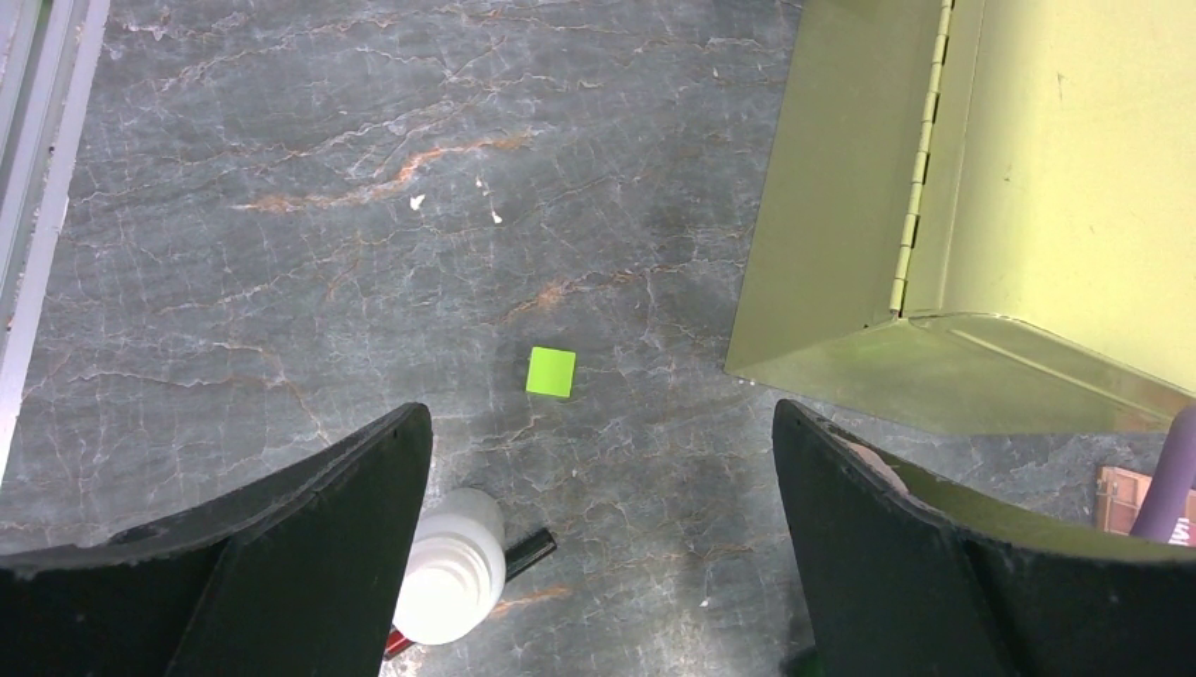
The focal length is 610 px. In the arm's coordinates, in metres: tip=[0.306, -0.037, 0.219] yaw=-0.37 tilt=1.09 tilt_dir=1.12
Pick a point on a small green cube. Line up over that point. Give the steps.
Small green cube: pixel (550, 373)
Spot straight below the gripper: (550, 445)
Error right in the image ≈ -0.002 m
Error up in the image ≈ 0.038 m
Image right, in the arm's axes = (cos(yaw), sin(yaw)) = (cos(-0.37), sin(-0.37)) = (0.932, -0.362)
Image up, in the arm's axes = (-sin(yaw), cos(yaw)) = (0.362, 0.932)
Move = error right × image right + error up × image up = -0.002 × (0.932, -0.362) + 0.038 × (0.362, 0.932) = (0.012, 0.036) m
New position = tip + move = (0.306, -0.037) + (0.012, 0.036) = (0.318, -0.001) m
Distance to move = √(0.012² + 0.036²) = 0.038 m
Lined up to begin with (within 0.02 m)? 0.038 ≥ 0.02, so no
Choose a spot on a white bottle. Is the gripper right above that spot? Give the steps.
White bottle: pixel (454, 577)
Spot straight below the gripper: (550, 445)
Error right in the image ≈ -0.039 m
Error up in the image ≈ -0.047 m
Image right, in the arm's axes = (cos(yaw), sin(yaw)) = (cos(-0.37), sin(-0.37)) = (0.932, -0.362)
Image up, in the arm's axes = (-sin(yaw), cos(yaw)) = (0.362, 0.932)
Move = error right × image right + error up × image up = -0.039 × (0.932, -0.362) + (-0.047) × (0.362, 0.932) = (-0.053, -0.030) m
New position = tip + move = (0.306, -0.037) + (-0.053, -0.030) = (0.253, -0.067) m
Distance to move = √((-0.053)² + (-0.030)²) = 0.061 m
Lined up (within 0.02 m)? 0.061 ≥ 0.02, so no
